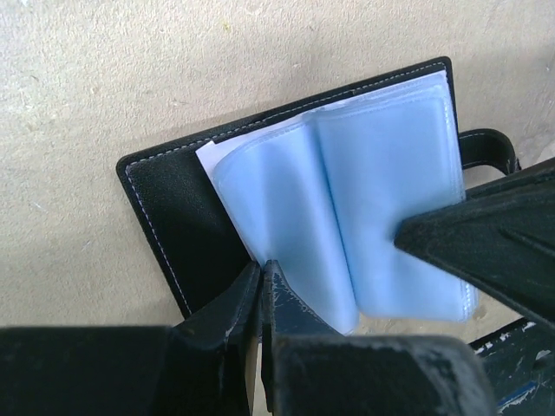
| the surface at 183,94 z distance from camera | 125 mm |
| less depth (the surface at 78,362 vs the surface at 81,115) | The surface at 78,362 |
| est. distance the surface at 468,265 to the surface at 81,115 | 146 mm |
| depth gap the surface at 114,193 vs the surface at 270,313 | 38 mm |
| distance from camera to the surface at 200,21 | 121 mm |
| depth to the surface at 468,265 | 121 mm |
